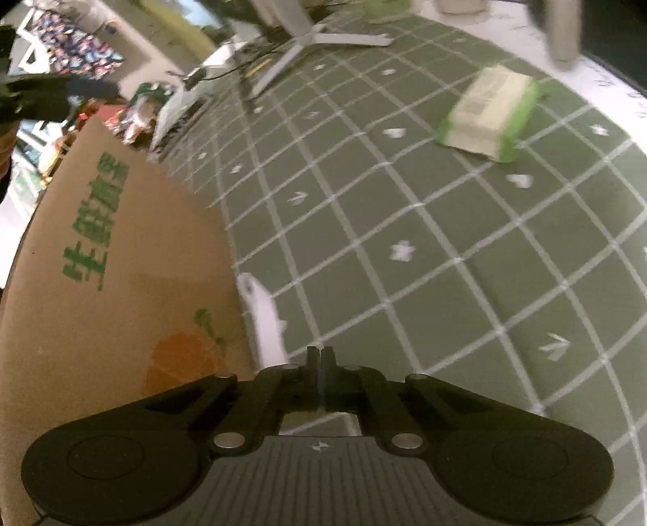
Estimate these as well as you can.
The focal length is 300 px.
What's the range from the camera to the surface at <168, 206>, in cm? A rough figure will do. 20 cm.
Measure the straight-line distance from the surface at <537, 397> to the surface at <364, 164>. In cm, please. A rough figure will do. 20 cm.
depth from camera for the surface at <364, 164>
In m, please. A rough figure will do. 0.22 m.
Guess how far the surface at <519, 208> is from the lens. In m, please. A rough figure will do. 0.15 m.
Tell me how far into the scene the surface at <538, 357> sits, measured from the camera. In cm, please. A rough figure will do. 12 cm.
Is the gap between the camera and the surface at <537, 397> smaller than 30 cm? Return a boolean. True
